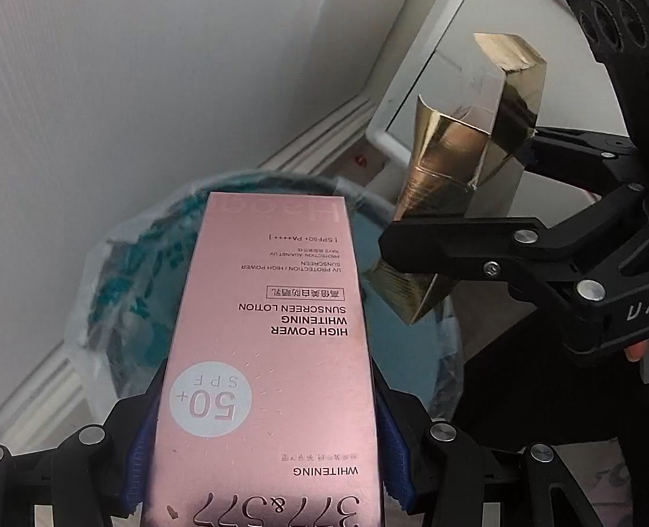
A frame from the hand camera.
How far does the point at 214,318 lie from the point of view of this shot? The point at 214,318 lies at roughly 0.102 m from the camera.
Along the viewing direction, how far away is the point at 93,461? Along the camera's viewing axis, the point at 93,461 is 0.057 m out.
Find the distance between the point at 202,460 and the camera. Seen from the camera, the point at 202,460 lies at a depth of 0.071 m.
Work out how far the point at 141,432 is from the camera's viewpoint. The z-distance from the camera to the point at 141,432 is 0.071 m.
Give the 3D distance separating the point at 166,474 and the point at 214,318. Straight-line distance, the point at 166,474 to the point at 214,318: 0.048 m.
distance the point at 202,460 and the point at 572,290 The point at 572,290 lies at a distance from the point at 202,460 of about 0.111 m.
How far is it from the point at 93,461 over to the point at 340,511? Straight-line distance, the point at 93,461 to the point at 340,511: 0.056 m.
